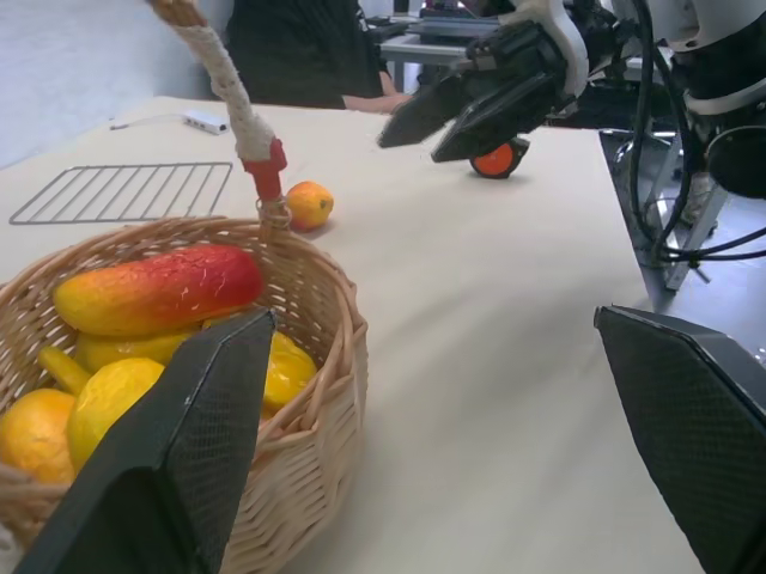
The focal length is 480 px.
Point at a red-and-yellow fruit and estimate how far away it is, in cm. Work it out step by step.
Position in the image: (174, 289)
Edges: (150, 259), (167, 330)
Span in the image = sqrt((167 - 150)**2 + (330 - 259)**2) = 73 px
True span ~ 4.3 cm
Distance from the camera = focal length * true span / span in the image = 480 * 4.3 / 73 = 28.3 cm
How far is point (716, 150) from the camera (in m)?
0.32
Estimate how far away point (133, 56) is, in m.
0.79
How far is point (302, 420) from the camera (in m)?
0.19
